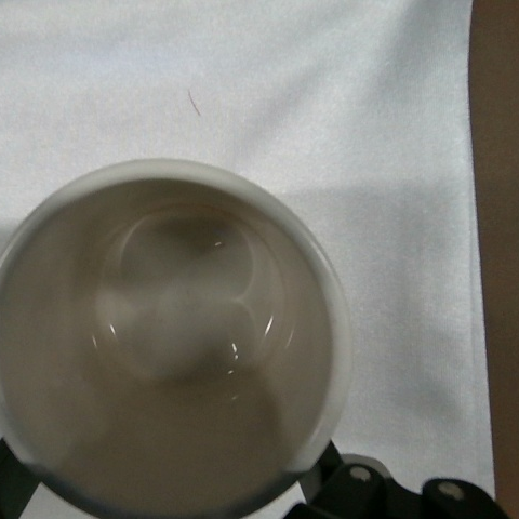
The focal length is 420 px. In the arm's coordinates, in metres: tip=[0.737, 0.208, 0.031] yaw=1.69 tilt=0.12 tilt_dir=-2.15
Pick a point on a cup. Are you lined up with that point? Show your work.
Cup: pixel (165, 351)
Going straight down, the gripper lands at: (170, 413)
Gap right in the picture ~ -0.005 m
Gap up in the picture ~ 0.020 m
Picture right, in the arm's axes = (cos(yaw), sin(yaw)) = (cos(1.69), sin(1.69)) = (-0.119, 0.993)
Picture up, in the arm's axes = (-sin(yaw), cos(yaw)) = (-0.993, -0.119)
Move = gap right * picture right + gap up * picture up = -0.005 * (-0.119, 0.993) + 0.020 * (-0.993, -0.119) = (-0.019, -0.007) m
Goal = tip + move = (0.737, 0.208) + (-0.019, -0.007) = (0.718, 0.201) m
Distance to move = sqrt((-0.019)**2 + (-0.007)**2) = 0.02025 m
Lined up (within 0.02 m)? 0.02025 >= 0.02, so no
